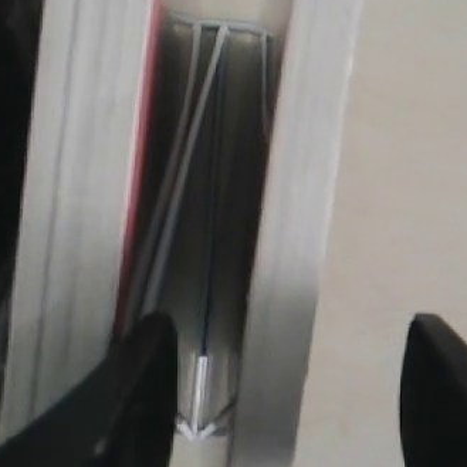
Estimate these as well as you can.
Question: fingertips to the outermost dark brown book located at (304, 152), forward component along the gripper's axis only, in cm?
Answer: Approximately 0.9 centimeters

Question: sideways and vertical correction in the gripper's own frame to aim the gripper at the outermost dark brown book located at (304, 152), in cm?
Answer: Right 0.2 centimeters and up 3.5 centimeters

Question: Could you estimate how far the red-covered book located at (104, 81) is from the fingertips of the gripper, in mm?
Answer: Approximately 57 millimeters

